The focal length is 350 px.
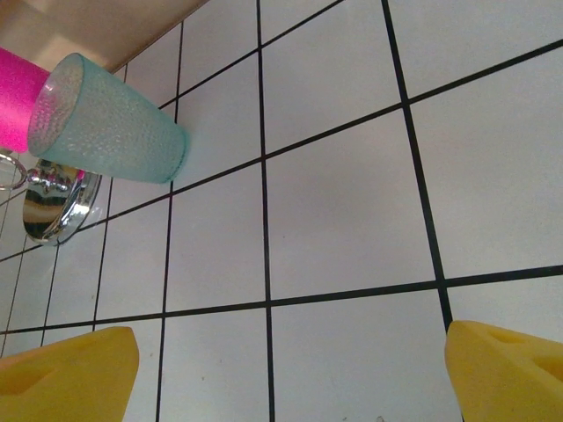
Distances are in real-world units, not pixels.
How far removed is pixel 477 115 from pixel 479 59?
0.104 ft

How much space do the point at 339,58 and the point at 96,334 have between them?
21.4 centimetres

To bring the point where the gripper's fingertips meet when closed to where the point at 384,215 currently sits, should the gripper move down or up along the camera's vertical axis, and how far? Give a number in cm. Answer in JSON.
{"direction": "up", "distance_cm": 3.4}

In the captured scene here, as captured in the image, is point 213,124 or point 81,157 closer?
point 81,157

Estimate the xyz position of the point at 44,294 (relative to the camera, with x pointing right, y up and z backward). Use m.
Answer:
(-0.268, -0.090, -0.390)

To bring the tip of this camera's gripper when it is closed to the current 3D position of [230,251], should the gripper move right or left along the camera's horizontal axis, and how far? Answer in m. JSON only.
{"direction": "left", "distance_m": 0.038}

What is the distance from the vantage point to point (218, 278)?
9.50 inches

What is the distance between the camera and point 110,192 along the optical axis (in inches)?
14.20

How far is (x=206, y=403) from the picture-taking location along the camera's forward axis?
220mm

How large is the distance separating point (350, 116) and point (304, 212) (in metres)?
0.065

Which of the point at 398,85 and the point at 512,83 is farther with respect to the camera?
the point at 398,85

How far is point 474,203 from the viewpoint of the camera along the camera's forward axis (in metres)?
0.161

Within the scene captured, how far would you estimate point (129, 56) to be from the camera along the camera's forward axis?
44.8cm

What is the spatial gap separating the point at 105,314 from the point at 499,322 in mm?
303

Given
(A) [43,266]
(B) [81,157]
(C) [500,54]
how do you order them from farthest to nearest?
(A) [43,266] > (B) [81,157] > (C) [500,54]

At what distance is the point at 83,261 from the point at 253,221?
0.227 metres

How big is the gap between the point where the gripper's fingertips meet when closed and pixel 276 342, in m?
0.116

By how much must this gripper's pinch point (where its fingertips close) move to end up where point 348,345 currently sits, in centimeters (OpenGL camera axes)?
(3.3, -3.3, -8.5)

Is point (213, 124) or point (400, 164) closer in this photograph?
point (400, 164)

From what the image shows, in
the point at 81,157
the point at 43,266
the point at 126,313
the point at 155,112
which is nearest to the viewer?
the point at 81,157

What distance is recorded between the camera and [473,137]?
0.552 feet

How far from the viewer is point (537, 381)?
0.199 feet

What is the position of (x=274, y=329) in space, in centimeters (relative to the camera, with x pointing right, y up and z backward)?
(-0.4, -6.8, -20.5)

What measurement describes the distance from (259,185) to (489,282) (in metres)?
0.149

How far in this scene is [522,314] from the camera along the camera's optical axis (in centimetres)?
14.0

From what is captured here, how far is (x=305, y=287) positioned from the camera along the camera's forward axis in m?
0.200

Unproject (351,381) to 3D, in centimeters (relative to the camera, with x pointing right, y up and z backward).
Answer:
(3.5, -8.3, -17.2)
